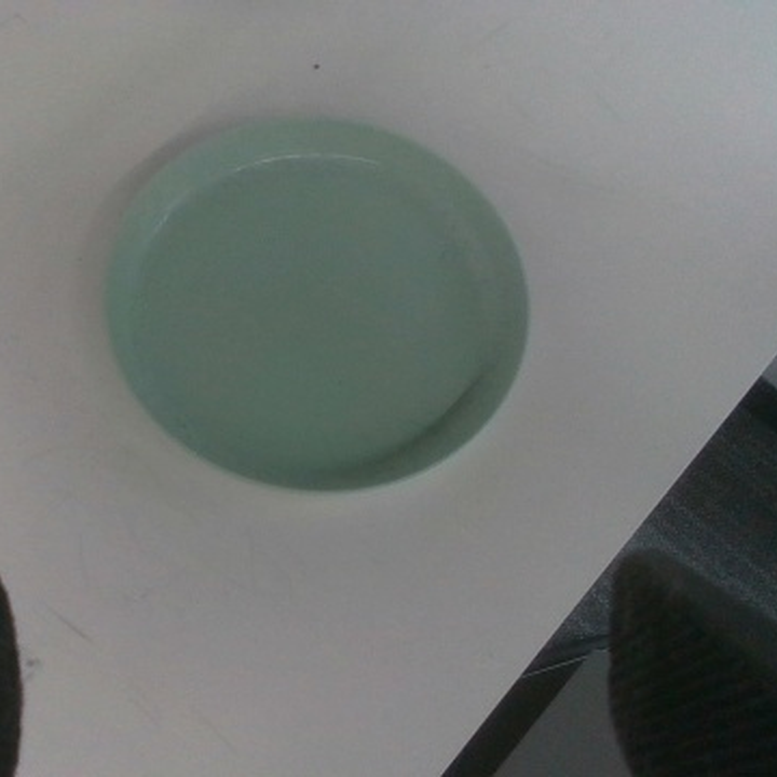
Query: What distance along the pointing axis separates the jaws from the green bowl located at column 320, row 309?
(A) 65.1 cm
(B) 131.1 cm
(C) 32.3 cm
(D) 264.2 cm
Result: (C) 32.3 cm
